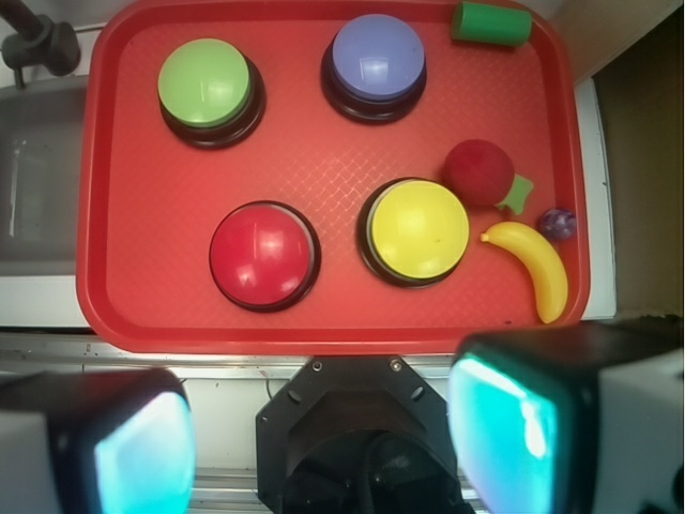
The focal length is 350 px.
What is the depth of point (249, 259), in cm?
24.2
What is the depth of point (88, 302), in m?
0.255
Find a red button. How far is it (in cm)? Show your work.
Pixel: (261, 255)
Edge pixels: (264, 201), (264, 312)
Size in the image = 312 - 201 = 111 px
Physical size: about 7.8 cm
Distance = focal length * physical size / size in the image = 350 * 7.8 / 111 = 24.6 cm
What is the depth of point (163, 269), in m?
0.273
